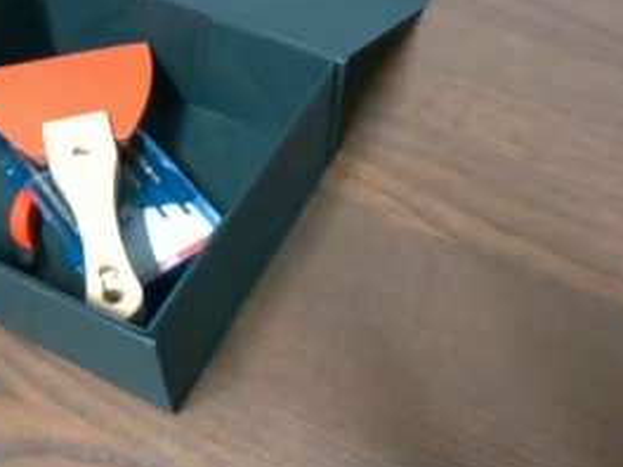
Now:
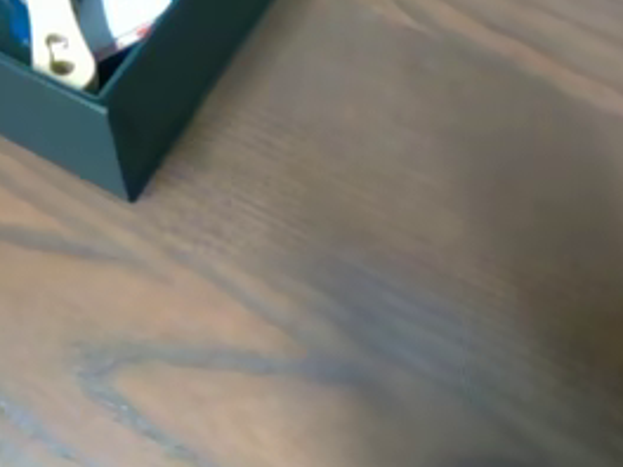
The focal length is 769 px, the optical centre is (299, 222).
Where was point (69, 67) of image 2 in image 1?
[119, 295]
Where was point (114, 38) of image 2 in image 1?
[158, 262]
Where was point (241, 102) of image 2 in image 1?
[274, 311]
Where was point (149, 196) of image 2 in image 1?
[191, 407]
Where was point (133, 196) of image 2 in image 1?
[176, 408]
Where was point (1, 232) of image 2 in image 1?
[54, 447]
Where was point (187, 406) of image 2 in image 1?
out of view
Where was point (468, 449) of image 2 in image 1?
out of view
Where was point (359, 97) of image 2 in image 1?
[383, 301]
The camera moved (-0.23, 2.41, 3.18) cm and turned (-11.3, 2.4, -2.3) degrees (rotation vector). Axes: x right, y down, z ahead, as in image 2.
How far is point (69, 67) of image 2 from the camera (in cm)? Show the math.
Same point in image 1: (119, 295)
Lens distortion: small
Corrected for the turn = (119, 295) rotated by (11.3, -2.4, 2.3) degrees = (84, 135)
Parallax in y = 135 - 67 = 68 px
Pixels from centre = 135 - 222 = -87 px
Depth = (focal length × move down - pixels from centre × move ahead) / parallax = (769 × 2.41 - (-87) × 3.18) / 68 = (1853.29 - (-276.66)) / 68 = 2129.95 / 68 = 31.3 cm
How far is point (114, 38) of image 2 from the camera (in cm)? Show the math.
Same point in image 1: (158, 262)
Lens distortion: small
Corrected for the turn = (158, 262) rotated by (11.3, -2.4, 2.3) degrees = (124, 103)
Parallax in y = 103 - 38 = 65 px
Pixels from centre = 103 - 222 = -119 px
Depth = (focal length × move down - pixels from centre × move ahead) / parallax = (769 × 2.41 - (-119) × 3.18) / 65 = (1853.29 - (-378.42)) / 65 = 2231.71 / 65 = 34.3 cm
